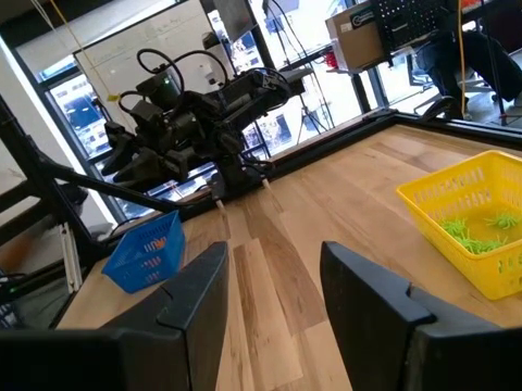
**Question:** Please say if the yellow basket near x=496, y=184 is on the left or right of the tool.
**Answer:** I'm going with right.

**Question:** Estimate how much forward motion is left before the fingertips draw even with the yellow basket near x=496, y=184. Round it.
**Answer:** 10 in forward.

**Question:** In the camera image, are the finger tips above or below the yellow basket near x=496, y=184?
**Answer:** The finger tips appear below the yellow basket near x=496, y=184 in the camera image.

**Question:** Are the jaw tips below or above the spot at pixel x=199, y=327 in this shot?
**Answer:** The jaw tips appear above the spot at pixel x=199, y=327 in the shot.

